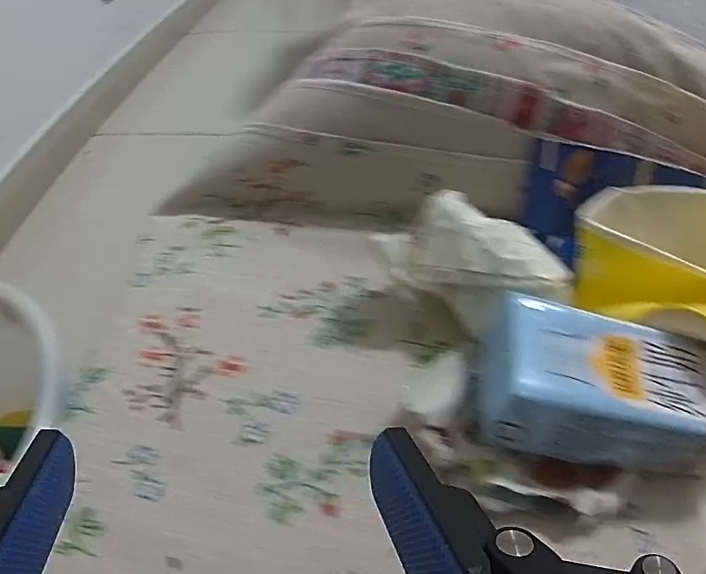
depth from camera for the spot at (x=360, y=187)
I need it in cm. ~28.0 cm
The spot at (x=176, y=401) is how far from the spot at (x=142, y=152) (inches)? ~32.7 in
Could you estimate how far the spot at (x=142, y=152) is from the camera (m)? ~0.921 m
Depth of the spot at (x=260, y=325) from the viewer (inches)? ~9.5 in
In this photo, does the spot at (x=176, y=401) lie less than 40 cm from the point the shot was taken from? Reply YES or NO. YES
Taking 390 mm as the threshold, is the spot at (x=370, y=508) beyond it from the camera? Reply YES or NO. NO
